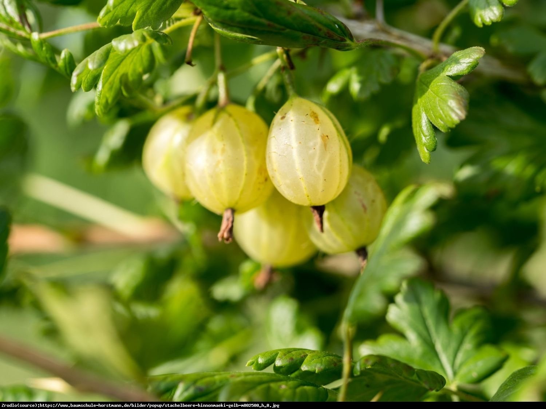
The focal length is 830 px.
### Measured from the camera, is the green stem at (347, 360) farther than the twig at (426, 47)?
No

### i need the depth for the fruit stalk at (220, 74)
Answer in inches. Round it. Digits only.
7

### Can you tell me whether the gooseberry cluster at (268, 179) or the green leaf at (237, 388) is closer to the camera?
green leaf

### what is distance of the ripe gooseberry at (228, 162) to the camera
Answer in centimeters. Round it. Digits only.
16

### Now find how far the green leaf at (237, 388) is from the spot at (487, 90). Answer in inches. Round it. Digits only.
4

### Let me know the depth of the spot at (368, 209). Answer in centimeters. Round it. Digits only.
17

